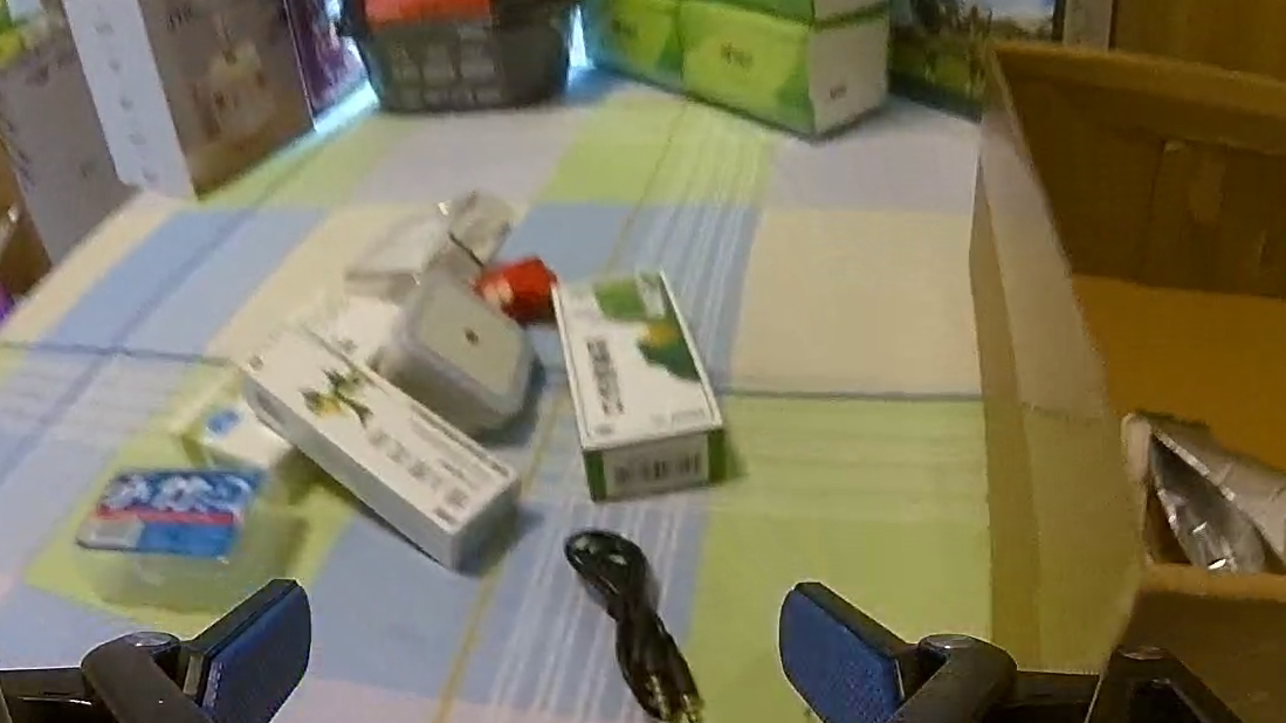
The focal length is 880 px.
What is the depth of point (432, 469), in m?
0.330
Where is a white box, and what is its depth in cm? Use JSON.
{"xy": [407, 465], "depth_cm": 33.1}
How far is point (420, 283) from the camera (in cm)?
39.8
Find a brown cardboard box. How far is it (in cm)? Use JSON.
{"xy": [1221, 248], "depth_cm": 36.7}
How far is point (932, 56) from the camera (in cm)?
57.9
